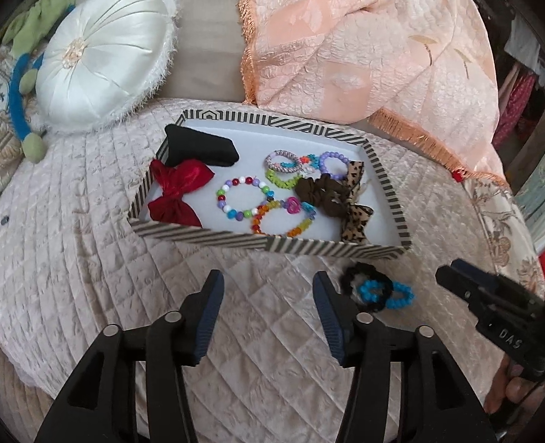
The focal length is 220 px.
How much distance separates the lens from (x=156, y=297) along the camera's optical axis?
18.2 centimetres

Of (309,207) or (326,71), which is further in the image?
(326,71)

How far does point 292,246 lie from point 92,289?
0.221 m

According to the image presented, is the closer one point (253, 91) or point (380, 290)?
point (380, 290)

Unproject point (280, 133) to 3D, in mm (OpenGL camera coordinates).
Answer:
(15, 152, -358)

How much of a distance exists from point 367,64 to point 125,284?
0.543 m

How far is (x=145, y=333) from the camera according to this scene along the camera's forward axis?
6.8cm

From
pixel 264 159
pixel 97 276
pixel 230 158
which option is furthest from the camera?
pixel 264 159

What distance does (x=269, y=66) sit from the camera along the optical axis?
36.4cm

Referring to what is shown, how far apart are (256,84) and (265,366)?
0.490 meters

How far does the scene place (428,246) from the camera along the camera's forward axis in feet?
0.953

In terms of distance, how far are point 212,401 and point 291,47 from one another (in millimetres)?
532

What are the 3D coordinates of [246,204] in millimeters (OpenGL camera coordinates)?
(-31, 20, -264)

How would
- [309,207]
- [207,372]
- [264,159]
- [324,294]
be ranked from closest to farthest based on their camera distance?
1. [324,294]
2. [207,372]
3. [309,207]
4. [264,159]

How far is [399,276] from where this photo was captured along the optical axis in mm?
248

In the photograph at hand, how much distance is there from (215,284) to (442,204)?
48.6 cm

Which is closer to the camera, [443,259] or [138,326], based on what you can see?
[138,326]

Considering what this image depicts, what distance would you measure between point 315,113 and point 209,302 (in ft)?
1.460

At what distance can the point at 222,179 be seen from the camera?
0.921 feet

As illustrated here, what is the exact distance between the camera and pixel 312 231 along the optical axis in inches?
10.22

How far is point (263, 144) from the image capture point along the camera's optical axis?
0.340 meters

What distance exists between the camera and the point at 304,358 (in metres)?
0.173

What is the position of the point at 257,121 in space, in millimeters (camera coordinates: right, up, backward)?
(-24, 168, -340)
